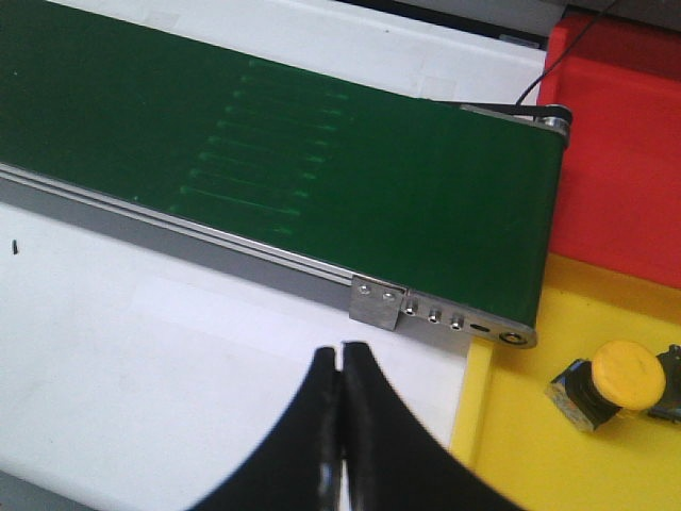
[request] Report the horizontal and vertical correction that brings the gripper in line with the yellow tray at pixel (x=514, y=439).
[1] 0.111 meters to the right, 0.169 meters up
[2] 0.111 meters to the left, 0.169 meters up
[3] 0.111 meters to the right, 0.169 meters down
[4] 0.111 meters to the left, 0.169 meters down
[reply] [3] 0.111 meters to the right, 0.169 meters down
[request] How far is the yellow button from the end of the gripper fingers?
[1] 0.234 meters
[2] 0.067 meters
[3] 0.126 meters
[4] 0.036 meters
[reply] [1] 0.234 meters
[request] Approach-axis distance from fingertips to the yellow tray, please.
[1] 0.104 meters
[2] 0.180 meters
[3] 0.035 meters
[4] 0.060 meters
[reply] [2] 0.180 meters
